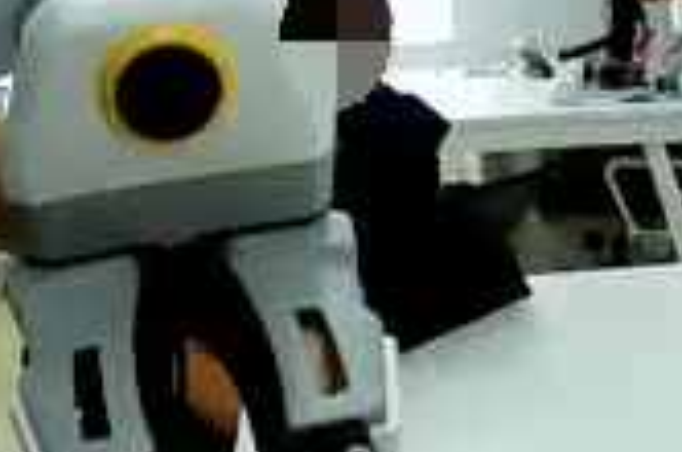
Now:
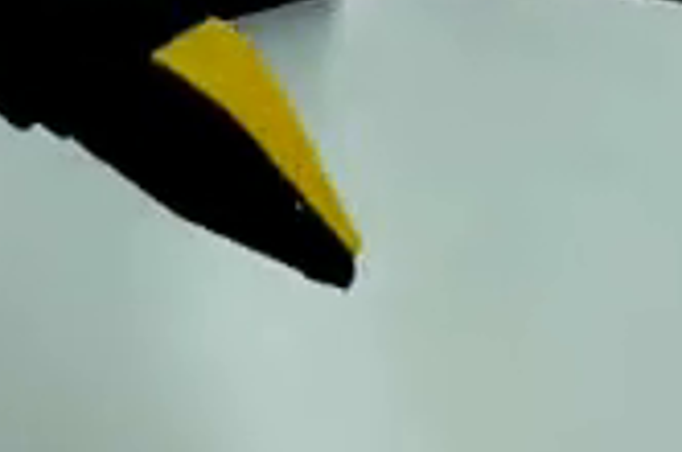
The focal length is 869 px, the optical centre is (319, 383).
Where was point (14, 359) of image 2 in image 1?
out of view
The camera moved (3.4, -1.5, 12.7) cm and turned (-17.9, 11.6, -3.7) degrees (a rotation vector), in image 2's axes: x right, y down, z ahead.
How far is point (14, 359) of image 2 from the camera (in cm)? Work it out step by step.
Same point in image 1: out of view, so can't triangulate
Depth by eye ≈ 27.5 cm
